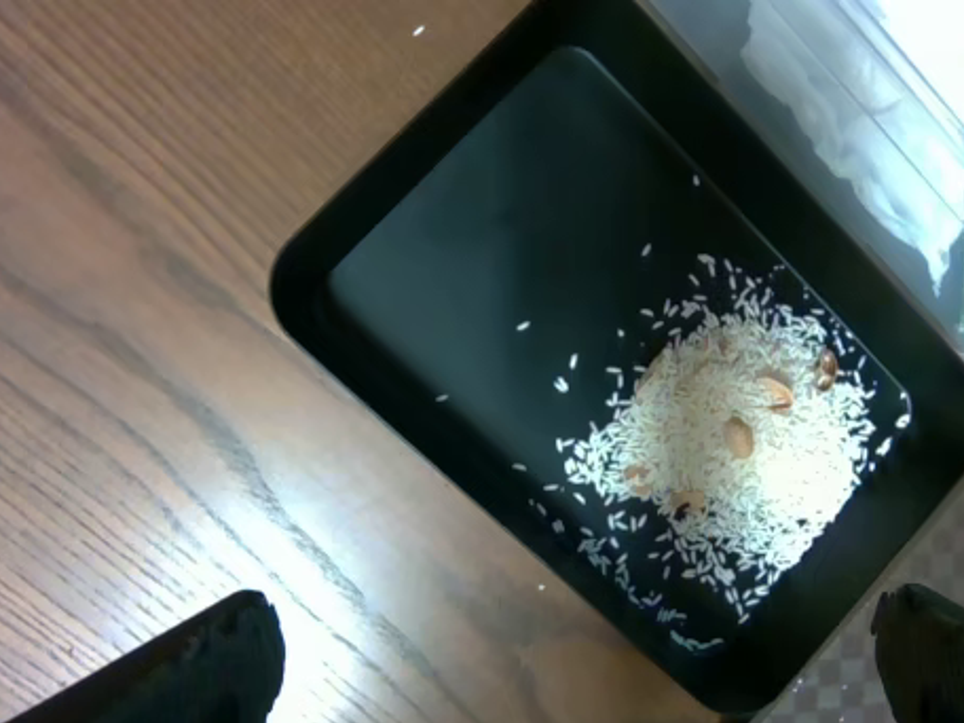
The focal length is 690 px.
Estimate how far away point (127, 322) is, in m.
0.276
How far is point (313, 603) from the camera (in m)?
0.294
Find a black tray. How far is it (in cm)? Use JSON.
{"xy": [580, 157], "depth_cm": 30.9}
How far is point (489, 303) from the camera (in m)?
0.303
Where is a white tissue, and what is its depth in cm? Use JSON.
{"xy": [880, 144], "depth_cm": 28.6}
